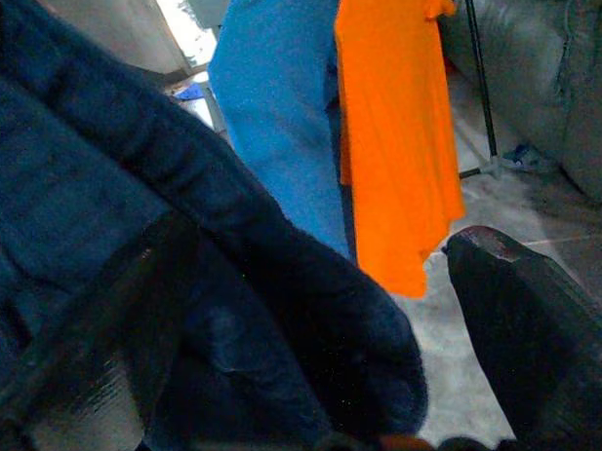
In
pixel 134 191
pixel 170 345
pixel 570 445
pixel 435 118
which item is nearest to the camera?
pixel 570 445

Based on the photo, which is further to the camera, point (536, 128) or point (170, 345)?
point (536, 128)

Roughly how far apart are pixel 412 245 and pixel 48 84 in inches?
24.31

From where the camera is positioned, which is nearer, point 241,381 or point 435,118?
point 241,381

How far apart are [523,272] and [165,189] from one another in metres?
0.097

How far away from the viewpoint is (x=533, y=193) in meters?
0.966

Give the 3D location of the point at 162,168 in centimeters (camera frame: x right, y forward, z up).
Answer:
(-4.1, 11.5, 1.7)

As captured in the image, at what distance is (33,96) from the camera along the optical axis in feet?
0.301

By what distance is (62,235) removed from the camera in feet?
0.294

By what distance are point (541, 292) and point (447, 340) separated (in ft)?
2.651

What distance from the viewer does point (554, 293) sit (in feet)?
0.224

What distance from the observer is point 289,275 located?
0.389ft

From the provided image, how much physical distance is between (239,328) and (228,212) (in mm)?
35

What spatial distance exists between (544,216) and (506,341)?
3.236 feet

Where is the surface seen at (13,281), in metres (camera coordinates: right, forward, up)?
(-0.068, 0.091, -0.013)

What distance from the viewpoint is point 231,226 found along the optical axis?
0.404ft

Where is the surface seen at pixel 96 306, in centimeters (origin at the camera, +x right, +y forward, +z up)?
(-3.3, 6.3, -1.3)

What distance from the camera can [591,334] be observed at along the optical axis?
61 mm

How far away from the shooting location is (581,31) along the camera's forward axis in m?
0.726

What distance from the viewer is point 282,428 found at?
4.27 inches

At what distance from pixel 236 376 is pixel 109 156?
6.8 cm

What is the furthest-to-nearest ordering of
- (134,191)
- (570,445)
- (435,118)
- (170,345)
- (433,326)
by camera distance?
(433,326) > (435,118) > (134,191) > (170,345) > (570,445)

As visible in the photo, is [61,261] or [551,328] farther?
[61,261]
